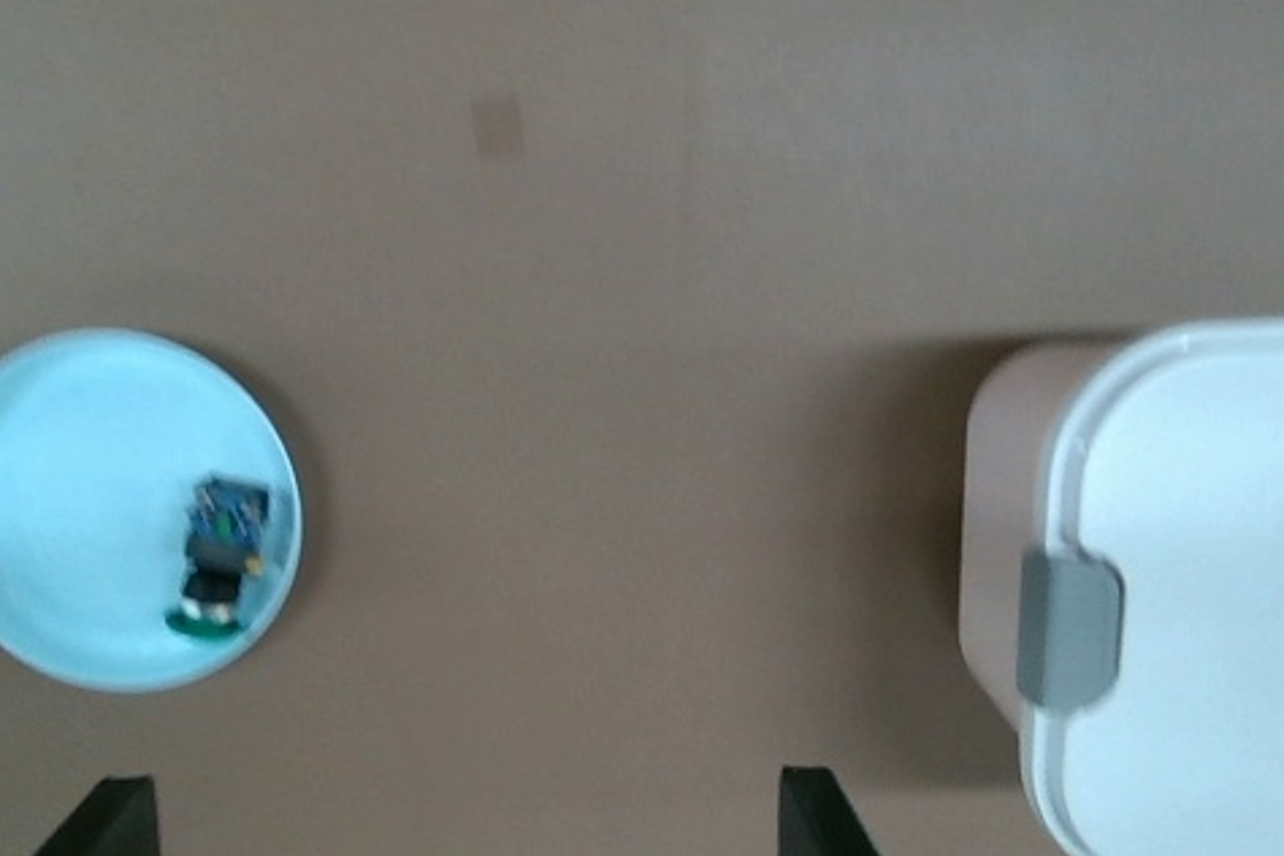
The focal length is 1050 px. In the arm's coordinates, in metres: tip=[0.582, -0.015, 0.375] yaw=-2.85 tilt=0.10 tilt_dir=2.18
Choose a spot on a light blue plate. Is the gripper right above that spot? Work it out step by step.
Light blue plate: pixel (74, 456)
Where the gripper would land: (499, 383)
Offset right in the picture ≈ -0.219 m
Offset up in the picture ≈ -0.031 m
Picture right, in the arm's axes = (cos(yaw), sin(yaw)) = (cos(-2.85), sin(-2.85)) = (-0.958, -0.287)
Picture up, in the arm's axes = (-sin(yaw), cos(yaw)) = (0.287, -0.958)
Move = offset right * picture right + offset up * picture up = -0.219 * (-0.958, -0.287) + (-0.031) * (0.287, -0.958) = (0.201, 0.093) m
Goal = tip + move = (0.582, -0.015) + (0.201, 0.093) = (0.783, 0.078) m
Distance to move = sqrt(0.201^2 + 0.093^2) = 0.221 m
Lined up (within 0.02 m)? 0.221 >= 0.02, so no
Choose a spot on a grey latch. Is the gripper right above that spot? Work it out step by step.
Grey latch: pixel (1071, 597)
Where the gripper would land: (499, 383)
Offset right in the picture ≈ 0.221 m
Offset up in the picture ≈ -0.064 m
Picture right, in the arm's axes = (cos(yaw), sin(yaw)) = (cos(-2.85), sin(-2.85)) = (-0.958, -0.287)
Picture up, in the arm's axes = (-sin(yaw), cos(yaw)) = (0.287, -0.958)
Move = offset right * picture right + offset up * picture up = 0.221 * (-0.958, -0.287) + (-0.064) * (0.287, -0.958) = (-0.230, -0.002) m
Goal = tip + move = (0.582, -0.015) + (-0.230, -0.002) = (0.352, -0.017) m
Distance to move = sqrt((-0.230)^2 + (-0.002)^2) = 0.230 m
Lined up (within 0.02 m)? 0.230 >= 0.02, so no
